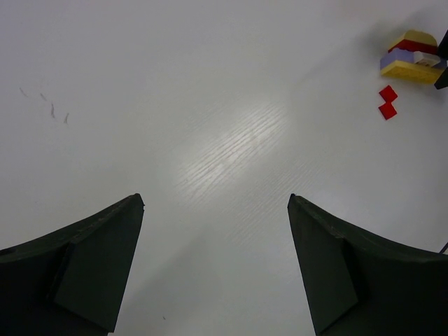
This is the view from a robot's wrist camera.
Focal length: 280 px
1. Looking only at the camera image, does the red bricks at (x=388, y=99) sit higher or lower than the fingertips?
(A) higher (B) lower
A
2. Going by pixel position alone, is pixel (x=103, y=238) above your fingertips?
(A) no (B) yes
A
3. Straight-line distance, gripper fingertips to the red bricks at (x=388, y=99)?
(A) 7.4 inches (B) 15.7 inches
B
